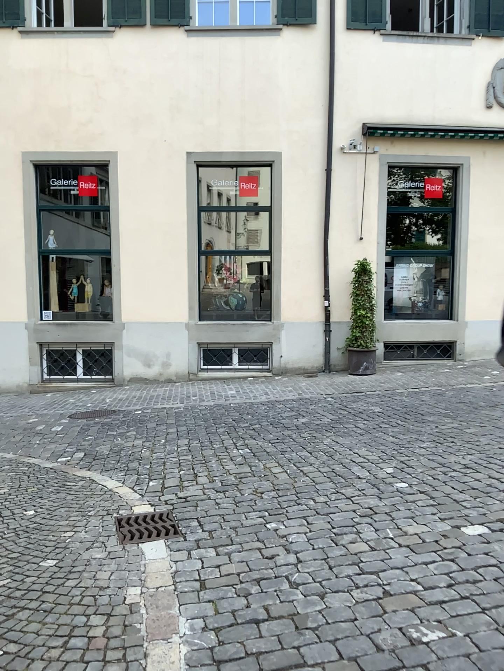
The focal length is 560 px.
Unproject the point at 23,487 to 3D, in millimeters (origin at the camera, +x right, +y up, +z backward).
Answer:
(-1864, -1253, -4539)

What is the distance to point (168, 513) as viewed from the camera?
12.7 ft

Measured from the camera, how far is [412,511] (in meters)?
3.65

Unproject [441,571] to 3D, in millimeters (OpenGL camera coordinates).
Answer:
(947, -1201, -2816)

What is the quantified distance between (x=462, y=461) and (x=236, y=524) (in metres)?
2.07

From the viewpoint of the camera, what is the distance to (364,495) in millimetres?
4012

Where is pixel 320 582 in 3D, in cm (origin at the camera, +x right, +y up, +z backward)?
(34, -125, -281)

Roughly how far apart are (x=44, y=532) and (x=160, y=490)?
101cm

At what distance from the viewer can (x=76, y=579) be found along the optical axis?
297cm

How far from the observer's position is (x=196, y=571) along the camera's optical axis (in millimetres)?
3008

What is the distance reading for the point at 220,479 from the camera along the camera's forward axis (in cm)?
462

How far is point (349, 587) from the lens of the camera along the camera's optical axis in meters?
2.74

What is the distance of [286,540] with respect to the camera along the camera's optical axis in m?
3.35

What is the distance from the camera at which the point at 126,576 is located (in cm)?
299
